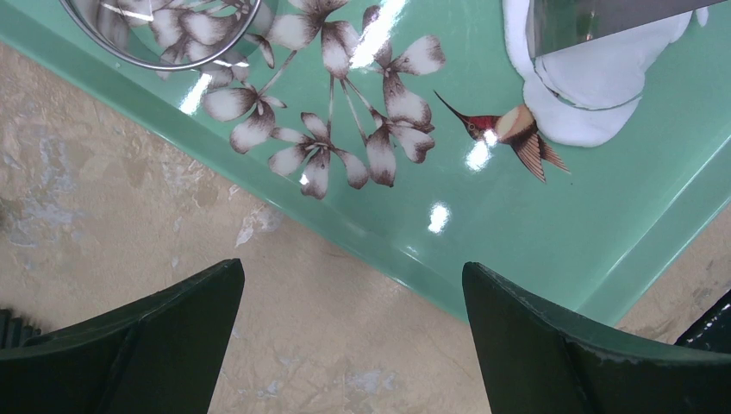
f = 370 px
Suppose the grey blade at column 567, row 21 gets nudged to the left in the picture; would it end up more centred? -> yes
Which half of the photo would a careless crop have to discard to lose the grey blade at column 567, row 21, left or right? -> right
